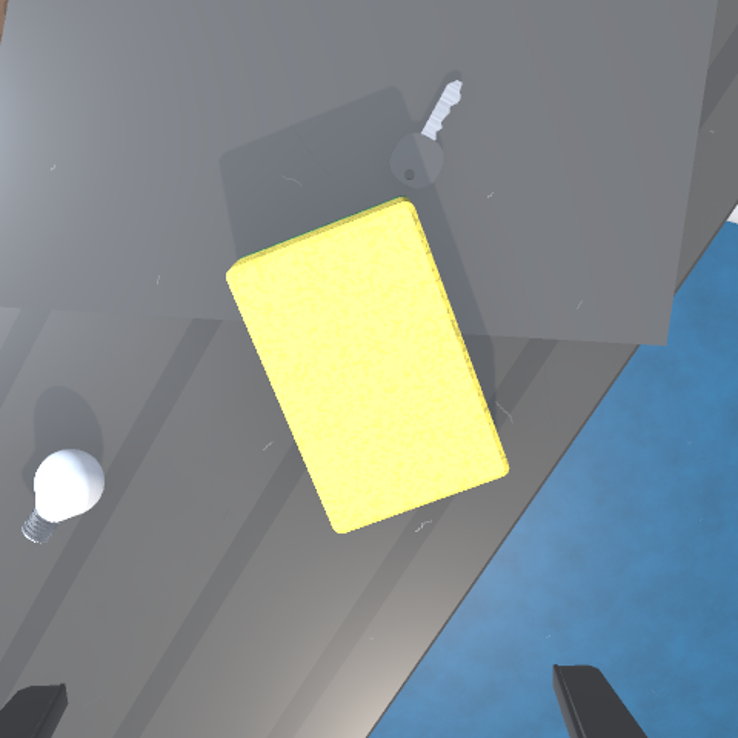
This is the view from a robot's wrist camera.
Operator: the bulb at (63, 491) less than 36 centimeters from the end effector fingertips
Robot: yes
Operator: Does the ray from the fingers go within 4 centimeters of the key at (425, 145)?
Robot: no
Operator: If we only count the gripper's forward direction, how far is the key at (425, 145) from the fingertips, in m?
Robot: 0.214 meters more.
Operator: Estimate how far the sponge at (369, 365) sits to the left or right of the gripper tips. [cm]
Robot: Close to 1.1 centimeters right.
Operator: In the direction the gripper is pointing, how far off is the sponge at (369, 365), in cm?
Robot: The sponge at (369, 365): 18.4 centimeters.
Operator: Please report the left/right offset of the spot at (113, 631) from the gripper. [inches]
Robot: 4.0 inches left to line up with the spot at (113, 631).
